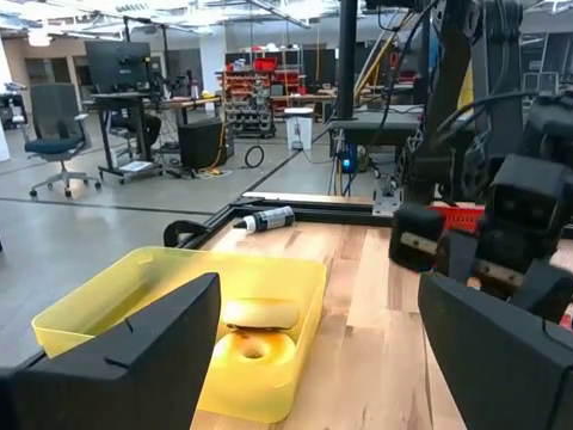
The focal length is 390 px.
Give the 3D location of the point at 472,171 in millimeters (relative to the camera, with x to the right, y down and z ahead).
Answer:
(202, -47, 419)

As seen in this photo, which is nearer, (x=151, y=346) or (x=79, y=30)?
(x=151, y=346)

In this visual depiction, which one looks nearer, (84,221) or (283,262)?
(283,262)

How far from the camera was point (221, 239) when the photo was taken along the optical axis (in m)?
0.69

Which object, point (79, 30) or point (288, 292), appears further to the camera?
point (79, 30)

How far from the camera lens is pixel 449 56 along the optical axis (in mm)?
534

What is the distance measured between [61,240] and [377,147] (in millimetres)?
2707

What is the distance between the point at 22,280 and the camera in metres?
2.36

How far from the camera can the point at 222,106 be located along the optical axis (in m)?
5.27

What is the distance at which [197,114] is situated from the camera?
5.40m

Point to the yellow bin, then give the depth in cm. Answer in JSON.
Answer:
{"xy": [264, 394], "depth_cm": 30.9}

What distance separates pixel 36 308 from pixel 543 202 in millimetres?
2401

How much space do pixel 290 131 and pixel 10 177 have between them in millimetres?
3644

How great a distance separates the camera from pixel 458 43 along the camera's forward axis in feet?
1.70

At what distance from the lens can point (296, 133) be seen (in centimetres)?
541.3

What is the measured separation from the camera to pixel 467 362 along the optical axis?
0.273 ft

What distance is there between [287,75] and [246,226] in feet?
16.10

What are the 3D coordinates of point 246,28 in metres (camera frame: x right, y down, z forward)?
(-0.539, -2.518, 5.212)
